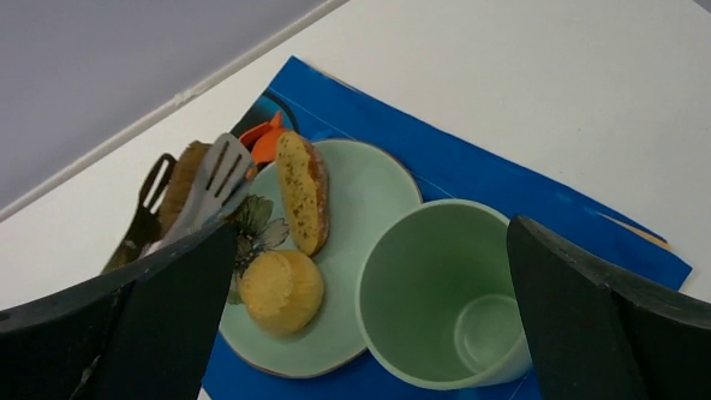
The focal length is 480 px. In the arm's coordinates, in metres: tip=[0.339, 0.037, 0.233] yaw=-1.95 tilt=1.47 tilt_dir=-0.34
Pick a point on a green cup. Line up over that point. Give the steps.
Green cup: pixel (408, 275)
Going straight down, the gripper lands at: (506, 358)
Gap right in the image ≈ -0.032 m
Gap up in the image ≈ 0.030 m
Image right, in the arm's axes = (cos(yaw), sin(yaw)) = (cos(-1.95), sin(-1.95)) = (-0.370, -0.929)
Image up, in the arm's axes = (-sin(yaw), cos(yaw)) = (0.929, -0.370)
Move = gap right × image right + gap up × image up = -0.032 × (-0.370, -0.929) + 0.030 × (0.929, -0.370) = (0.040, 0.019) m
Goal = tip + move = (0.339, 0.037) + (0.040, 0.019) = (0.379, 0.056) m
Distance to move = √(0.040² + 0.019²) = 0.044 m
Already lined up (within 0.02 m)? 0.044 ≥ 0.02, so no
